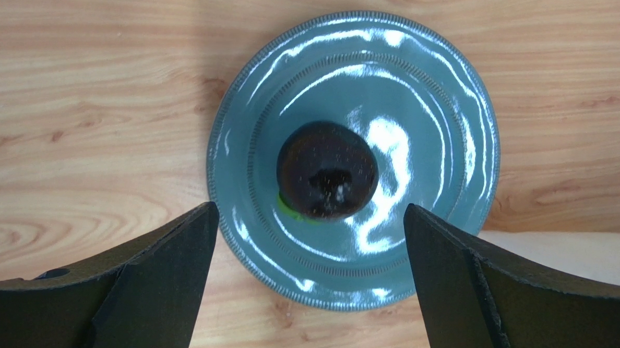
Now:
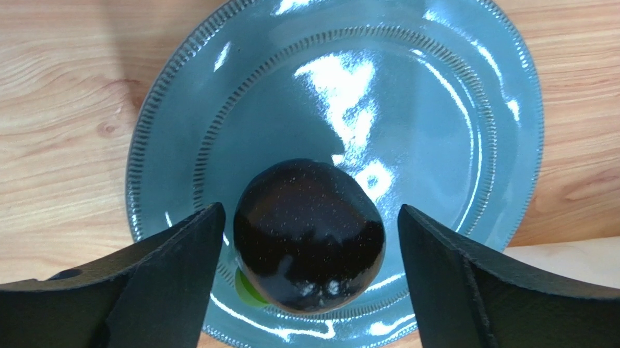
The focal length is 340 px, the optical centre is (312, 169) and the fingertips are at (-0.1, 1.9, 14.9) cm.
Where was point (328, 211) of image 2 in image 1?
[337, 151]
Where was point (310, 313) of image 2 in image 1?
[319, 220]
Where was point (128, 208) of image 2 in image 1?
[207, 160]
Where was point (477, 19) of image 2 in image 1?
[441, 54]
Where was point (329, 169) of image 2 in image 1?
[337, 131]
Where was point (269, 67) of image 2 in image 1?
[304, 74]
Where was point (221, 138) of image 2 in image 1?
[271, 115]
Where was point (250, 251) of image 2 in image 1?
[286, 174]
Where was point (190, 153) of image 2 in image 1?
[251, 124]
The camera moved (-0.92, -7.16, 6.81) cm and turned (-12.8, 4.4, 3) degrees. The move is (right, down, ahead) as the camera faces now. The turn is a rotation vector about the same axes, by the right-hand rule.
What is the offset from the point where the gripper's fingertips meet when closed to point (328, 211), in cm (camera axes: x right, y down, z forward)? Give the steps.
Same point in image 1: (337, 151)
Lens distortion: small
Corrected for the turn = (337, 151) rotated by (12.8, -4.4, -3) degrees = (308, 72)
Parallax in y = 72 − 211 = -139 px
Pixels from centre = 72 − 169 = -97 px
Depth = (focal length × move down − pixels from centre × move ahead) / parallax = (340 × (-7.16) − (-97) × 6.81) / (-139) = (-2434.4 − (-660.57)) / (-139) = -1773.83 / (-139) = 12.8 cm
Right of the camera = (x − centre x) × depth / focal length = (328 − 312) × 12.8 / 340 = 0.6 cm
Down from the camera = (y − centre y) × depth / focal length = (211 − 169) × 12.8 / 340 = 1.6 cm
Offset = (right, down, depth) − fingertips = (0.6, 1.6, 12.8) − (-0.1, 1.9, 14.9) = (0.7, -0.3, -2.1) cm
Between the fingers? no
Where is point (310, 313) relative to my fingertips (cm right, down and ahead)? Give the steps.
Same point in image 1: (319, 220)
Lens distortion: small
Corrected for the turn = (319, 220) rotated by (12.8, -4.4, -3) degrees = (293, 144)
Parallax in y = 144 − 313 = -169 px
Pixels from centre = 144 − 169 = -25 px
Depth = (focal length × move down − pixels from centre × move ahead) / parallax = (340 × (-7.16) − (-25) × 6.81) / (-169) = (-2434.4 − (-170.25)) / (-169) = -2264.15 / (-169) = 13.4 cm
Right of the camera = (x − centre x) × depth / focal length = (310 − 312) × 13.4 / 340 = -0.1 cm
Down from the camera = (y − centre y) × depth / focal length = (313 − 169) × 13.4 / 340 = 5.7 cm
Offset = (right, down, depth) − fingertips = (-0.1, 5.7, 13.4) − (-0.1, 1.9, 14.9) = (0.0, 3.8, -1.5) cm
Between the fingers? maybe
